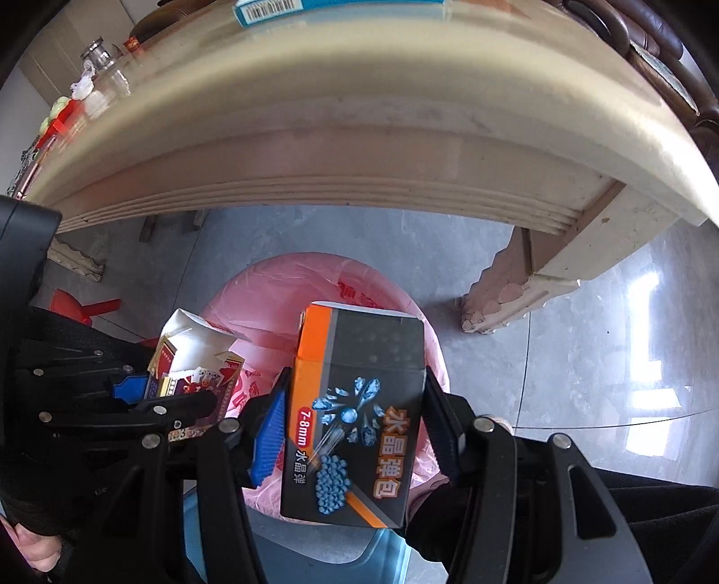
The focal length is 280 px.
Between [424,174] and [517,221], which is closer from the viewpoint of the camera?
[424,174]

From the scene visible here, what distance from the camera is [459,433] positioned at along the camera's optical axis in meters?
0.073

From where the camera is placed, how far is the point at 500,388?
445mm

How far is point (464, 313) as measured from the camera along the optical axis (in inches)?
18.11

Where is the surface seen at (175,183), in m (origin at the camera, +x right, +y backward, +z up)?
(-0.129, -0.153, 0.086)

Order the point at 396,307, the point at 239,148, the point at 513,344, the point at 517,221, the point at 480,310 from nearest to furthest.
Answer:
1. the point at 239,148
2. the point at 517,221
3. the point at 396,307
4. the point at 480,310
5. the point at 513,344

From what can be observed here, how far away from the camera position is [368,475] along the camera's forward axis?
3.57 inches

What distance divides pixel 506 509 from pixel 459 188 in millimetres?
147

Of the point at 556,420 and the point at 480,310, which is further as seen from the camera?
the point at 556,420

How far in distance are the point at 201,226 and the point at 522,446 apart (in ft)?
2.537

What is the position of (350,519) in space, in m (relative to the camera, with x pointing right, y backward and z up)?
(-0.002, -0.086, -0.086)

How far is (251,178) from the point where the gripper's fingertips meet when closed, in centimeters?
13.5

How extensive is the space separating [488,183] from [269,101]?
0.113 m

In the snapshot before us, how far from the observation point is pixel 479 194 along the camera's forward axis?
138 millimetres

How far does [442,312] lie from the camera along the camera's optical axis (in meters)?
0.499

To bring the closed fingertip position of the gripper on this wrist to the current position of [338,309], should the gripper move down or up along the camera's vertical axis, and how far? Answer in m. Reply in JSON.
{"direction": "up", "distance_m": 0.034}

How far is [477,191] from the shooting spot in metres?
0.136

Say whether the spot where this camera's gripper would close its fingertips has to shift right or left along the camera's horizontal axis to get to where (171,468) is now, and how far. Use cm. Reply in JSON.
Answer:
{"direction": "left", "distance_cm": 5.7}

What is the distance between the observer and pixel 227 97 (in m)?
0.075

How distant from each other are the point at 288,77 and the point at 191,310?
24.88 inches

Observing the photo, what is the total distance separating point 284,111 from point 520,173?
0.363 feet

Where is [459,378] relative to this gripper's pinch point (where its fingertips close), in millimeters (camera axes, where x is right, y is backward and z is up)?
(187, -333, -101)

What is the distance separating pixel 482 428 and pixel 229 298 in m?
0.258

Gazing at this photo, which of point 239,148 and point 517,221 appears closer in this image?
point 239,148

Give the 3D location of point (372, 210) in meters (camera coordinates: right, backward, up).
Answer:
(0.035, -0.577, 0.203)

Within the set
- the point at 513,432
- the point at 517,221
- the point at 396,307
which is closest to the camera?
the point at 517,221

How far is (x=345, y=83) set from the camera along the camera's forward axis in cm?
6.9
